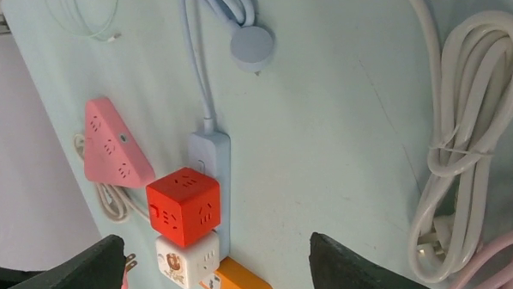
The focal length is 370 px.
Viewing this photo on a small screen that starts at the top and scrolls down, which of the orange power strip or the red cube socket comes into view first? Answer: the red cube socket
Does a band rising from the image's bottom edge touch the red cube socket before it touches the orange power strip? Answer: no
